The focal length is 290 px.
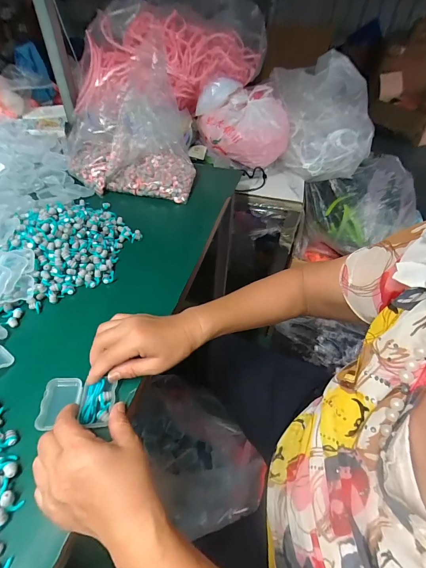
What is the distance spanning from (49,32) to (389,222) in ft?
3.20

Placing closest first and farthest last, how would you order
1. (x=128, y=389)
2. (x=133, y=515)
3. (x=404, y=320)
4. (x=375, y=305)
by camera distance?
(x=133, y=515) → (x=404, y=320) → (x=375, y=305) → (x=128, y=389)

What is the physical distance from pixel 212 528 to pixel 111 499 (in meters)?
0.35

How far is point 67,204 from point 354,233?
2.532 ft

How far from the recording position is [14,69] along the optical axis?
757 mm

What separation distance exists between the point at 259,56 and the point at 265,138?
1.113 feet

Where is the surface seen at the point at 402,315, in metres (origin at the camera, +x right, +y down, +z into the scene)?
(0.167, 0.027, 0.253)

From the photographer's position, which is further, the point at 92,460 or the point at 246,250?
the point at 246,250

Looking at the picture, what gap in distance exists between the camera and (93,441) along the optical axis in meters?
0.25

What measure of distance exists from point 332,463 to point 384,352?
0.11m

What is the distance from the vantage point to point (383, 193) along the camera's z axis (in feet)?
2.74

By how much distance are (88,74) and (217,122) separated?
33.7 centimetres

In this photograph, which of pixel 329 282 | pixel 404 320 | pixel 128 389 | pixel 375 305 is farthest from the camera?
pixel 329 282

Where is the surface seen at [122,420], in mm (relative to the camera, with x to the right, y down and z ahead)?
(-92, 138, 294)

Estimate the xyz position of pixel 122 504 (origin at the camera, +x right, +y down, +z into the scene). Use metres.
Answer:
(-0.070, 0.172, 0.225)

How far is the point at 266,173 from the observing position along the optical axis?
0.91 meters

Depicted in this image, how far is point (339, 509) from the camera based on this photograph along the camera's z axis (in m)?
0.24

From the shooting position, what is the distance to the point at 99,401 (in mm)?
318

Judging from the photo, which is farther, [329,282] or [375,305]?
[329,282]

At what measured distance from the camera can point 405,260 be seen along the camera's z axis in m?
0.24

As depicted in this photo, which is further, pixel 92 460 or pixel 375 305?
pixel 375 305

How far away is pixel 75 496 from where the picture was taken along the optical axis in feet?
0.76

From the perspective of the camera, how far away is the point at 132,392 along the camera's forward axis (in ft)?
1.09
